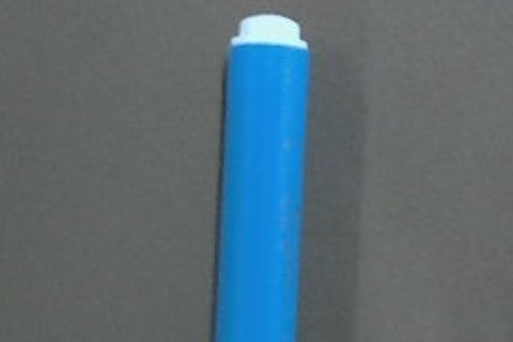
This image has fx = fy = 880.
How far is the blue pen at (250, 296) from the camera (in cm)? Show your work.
Real span ≈ 1.5 cm
Edge pixels: (218, 295), (296, 299)
Span in pixels = √((296 − 218)² + (299 − 295)²) = 78 px
Distance = focal length × real span ÷ span in pixels = 880 × 1.5 ÷ 78 = 16.9 cm
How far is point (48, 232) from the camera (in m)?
0.178
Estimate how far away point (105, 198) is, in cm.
17.9
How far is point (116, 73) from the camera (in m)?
0.180
